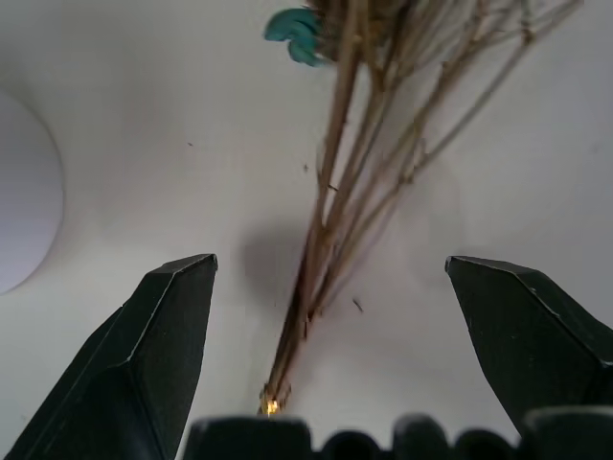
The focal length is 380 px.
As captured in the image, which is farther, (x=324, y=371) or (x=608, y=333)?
(x=324, y=371)

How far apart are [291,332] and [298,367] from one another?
0.013 meters

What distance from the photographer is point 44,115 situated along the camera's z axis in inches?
5.34

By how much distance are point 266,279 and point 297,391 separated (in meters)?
0.036

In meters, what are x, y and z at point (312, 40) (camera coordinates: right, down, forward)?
(0.003, -0.051, 0.102)

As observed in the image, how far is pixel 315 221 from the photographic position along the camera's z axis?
0.371ft

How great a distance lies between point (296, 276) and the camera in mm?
118

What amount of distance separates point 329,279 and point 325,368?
0.029m

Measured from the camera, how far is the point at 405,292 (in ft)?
0.373

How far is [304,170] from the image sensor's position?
118mm

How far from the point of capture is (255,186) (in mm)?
121

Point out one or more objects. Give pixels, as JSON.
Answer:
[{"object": "teal tie", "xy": [298, 33]}]

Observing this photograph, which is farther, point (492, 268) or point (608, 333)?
point (492, 268)

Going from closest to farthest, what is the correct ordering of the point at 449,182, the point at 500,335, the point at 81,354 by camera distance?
the point at 81,354, the point at 500,335, the point at 449,182

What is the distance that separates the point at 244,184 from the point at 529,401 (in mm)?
93

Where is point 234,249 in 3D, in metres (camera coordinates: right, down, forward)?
(-0.022, 0.006, 0.122)

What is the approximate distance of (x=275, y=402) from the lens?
0.116 meters

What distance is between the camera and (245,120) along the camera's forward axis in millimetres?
121
